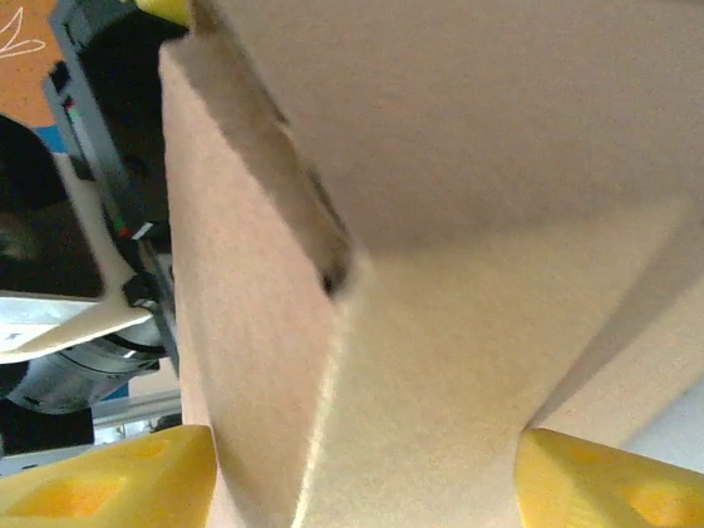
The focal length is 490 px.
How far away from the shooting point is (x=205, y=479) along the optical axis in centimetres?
8.8

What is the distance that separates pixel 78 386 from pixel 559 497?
6.97 inches

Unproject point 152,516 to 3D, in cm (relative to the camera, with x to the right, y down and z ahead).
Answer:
(-2.8, 3.5, 6.8)

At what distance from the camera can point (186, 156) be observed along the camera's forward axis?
6.6 cm

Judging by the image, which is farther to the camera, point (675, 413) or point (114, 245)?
point (675, 413)

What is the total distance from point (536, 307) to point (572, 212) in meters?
0.015

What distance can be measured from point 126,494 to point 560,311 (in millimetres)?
64

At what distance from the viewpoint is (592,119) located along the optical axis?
6.5 cm

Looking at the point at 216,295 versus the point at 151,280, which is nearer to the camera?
the point at 216,295

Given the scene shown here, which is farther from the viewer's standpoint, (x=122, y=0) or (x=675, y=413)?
(x=675, y=413)

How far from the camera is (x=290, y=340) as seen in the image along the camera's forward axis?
57 millimetres

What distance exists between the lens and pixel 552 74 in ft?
0.224

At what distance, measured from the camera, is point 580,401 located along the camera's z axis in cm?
10.5

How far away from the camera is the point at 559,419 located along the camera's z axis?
0.106m

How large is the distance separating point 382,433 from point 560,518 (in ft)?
0.108

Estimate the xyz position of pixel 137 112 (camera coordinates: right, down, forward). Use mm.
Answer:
(-58, -41, 134)

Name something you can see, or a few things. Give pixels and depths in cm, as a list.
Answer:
- box [462,348]: 6.2 cm

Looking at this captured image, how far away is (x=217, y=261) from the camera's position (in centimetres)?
6.8
